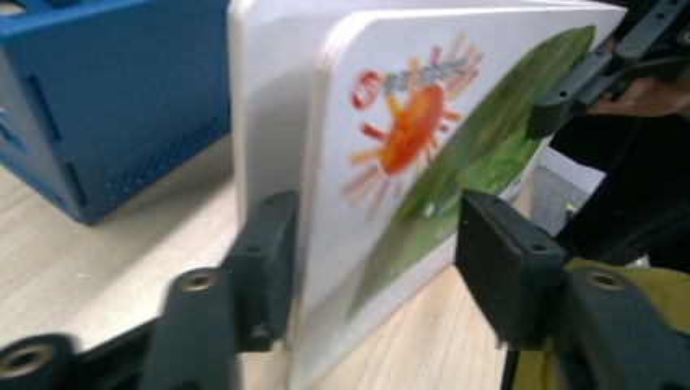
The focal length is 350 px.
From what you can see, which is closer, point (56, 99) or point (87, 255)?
point (56, 99)

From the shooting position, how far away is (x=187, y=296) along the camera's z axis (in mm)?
60

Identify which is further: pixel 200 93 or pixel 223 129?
pixel 223 129

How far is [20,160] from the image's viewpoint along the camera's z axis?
141mm

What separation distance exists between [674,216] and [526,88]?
1.293ft

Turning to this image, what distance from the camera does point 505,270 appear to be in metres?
0.070

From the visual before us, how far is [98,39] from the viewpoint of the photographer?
103 mm

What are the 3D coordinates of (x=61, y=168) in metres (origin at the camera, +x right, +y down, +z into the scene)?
(-0.097, -0.009, 0.119)

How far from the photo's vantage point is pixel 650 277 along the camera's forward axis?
0.311m

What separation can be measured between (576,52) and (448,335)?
0.459 ft

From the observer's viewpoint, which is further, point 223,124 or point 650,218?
point 650,218

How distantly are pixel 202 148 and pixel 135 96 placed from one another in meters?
0.064

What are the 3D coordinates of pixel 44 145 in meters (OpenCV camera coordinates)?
(-0.095, -0.016, 0.111)

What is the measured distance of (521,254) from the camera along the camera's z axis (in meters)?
0.066

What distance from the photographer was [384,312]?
0.535ft

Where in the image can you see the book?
[407, 138]

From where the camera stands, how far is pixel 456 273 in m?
0.196
